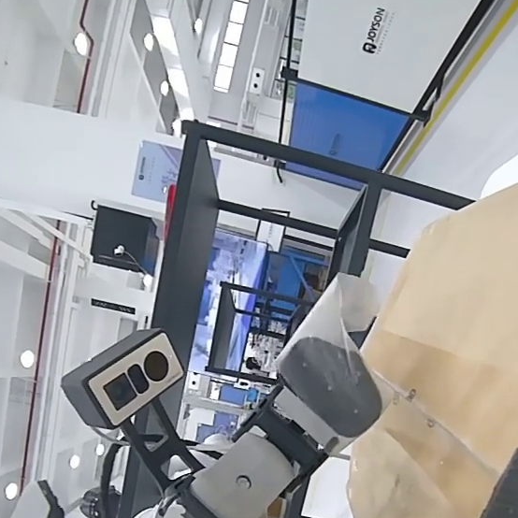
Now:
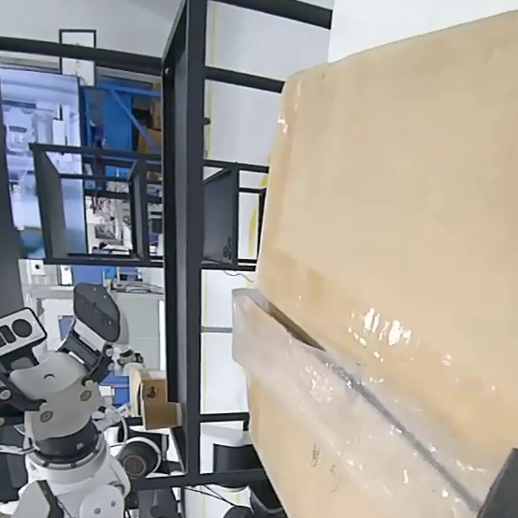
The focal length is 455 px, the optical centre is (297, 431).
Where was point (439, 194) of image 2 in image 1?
[511, 279]
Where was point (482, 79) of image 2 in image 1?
out of view
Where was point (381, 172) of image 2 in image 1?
[478, 274]
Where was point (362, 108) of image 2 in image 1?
[472, 239]
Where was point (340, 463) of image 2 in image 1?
[419, 487]
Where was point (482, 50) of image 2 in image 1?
out of view
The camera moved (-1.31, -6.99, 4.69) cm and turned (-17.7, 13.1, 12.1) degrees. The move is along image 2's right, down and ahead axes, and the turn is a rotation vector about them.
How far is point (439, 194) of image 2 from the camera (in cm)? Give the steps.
Match in image 1: (511, 279)
Lens distortion: too large to triangulate
Depth by eye ≈ 13.3 cm
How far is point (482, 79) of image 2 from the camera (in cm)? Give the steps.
Match in image 1: out of view, so can't triangulate
Depth by eye ≈ 11.5 cm
